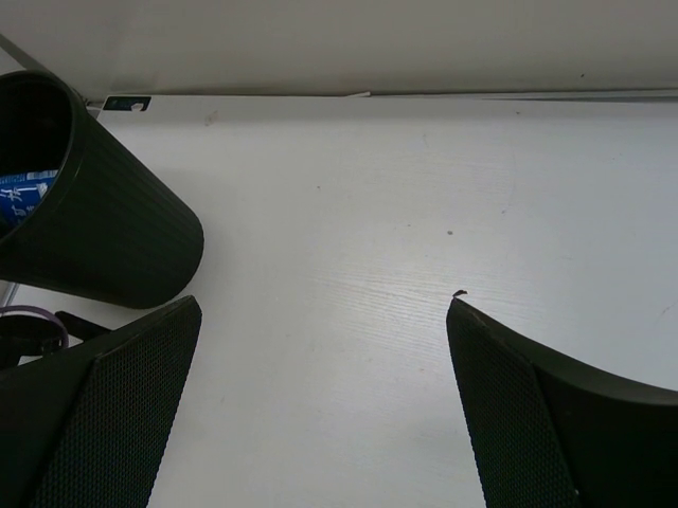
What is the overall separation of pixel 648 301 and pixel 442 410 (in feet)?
0.86

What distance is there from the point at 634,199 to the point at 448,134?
25.0cm

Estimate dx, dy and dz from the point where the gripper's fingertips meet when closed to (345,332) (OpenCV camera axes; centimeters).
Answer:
(1.5, 7.8, 39.1)

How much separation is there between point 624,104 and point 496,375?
61.0cm

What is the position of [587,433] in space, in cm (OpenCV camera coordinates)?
(3.9, 2.7, 6.4)

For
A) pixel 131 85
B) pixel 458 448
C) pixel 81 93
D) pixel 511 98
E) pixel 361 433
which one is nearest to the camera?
pixel 458 448

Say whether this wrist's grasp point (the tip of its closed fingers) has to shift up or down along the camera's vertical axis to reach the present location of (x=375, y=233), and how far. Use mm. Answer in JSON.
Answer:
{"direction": "up", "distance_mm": 54}

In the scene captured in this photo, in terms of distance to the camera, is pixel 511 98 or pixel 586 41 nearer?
pixel 586 41

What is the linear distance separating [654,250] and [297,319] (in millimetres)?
443

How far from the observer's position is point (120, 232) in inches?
18.72

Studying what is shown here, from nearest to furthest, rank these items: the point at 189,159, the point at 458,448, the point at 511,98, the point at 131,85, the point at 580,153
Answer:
the point at 458,448 → the point at 580,153 → the point at 511,98 → the point at 189,159 → the point at 131,85

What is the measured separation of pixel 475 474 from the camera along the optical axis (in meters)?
0.45

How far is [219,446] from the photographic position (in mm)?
533

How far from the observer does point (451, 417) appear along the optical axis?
1.554 feet

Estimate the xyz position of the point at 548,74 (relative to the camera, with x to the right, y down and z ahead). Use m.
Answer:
(0.286, -0.255, 0.563)

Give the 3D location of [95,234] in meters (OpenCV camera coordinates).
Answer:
(-0.264, -0.028, 0.445)

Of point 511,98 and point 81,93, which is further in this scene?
point 81,93

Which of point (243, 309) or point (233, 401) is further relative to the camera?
point (243, 309)

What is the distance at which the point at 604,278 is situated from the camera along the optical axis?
482mm

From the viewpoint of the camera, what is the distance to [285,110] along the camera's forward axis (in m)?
0.70

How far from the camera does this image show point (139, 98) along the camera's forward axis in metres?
0.80

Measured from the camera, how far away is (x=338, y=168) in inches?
24.80

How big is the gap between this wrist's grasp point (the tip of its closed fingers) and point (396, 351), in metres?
0.39

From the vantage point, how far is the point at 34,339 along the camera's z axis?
0.39 m

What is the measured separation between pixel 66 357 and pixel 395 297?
0.47m

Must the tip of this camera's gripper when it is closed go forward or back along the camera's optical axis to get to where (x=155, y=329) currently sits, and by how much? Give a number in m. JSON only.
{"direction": "back", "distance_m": 0.034}

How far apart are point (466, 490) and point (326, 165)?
18.38 inches
